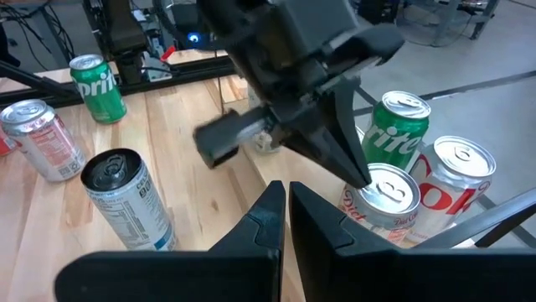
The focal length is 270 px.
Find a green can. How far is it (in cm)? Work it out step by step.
Location: (92, 75)
Opposite edges: (81, 97), (115, 80)
Size in pixels = √((115 − 81)² + (97 − 80)²) = 38 px
Real size ≈ 6.7 cm
Distance = focal length × real size / size in pixels = 270 × 6.7 / 38 = 47.6 cm
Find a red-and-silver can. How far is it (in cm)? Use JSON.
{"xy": [453, 169], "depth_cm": 24.7}
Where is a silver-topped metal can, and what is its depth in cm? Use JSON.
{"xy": [121, 191], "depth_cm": 24.7}
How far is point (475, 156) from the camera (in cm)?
25.9
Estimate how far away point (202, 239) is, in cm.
37.4
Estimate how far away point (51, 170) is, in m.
0.418
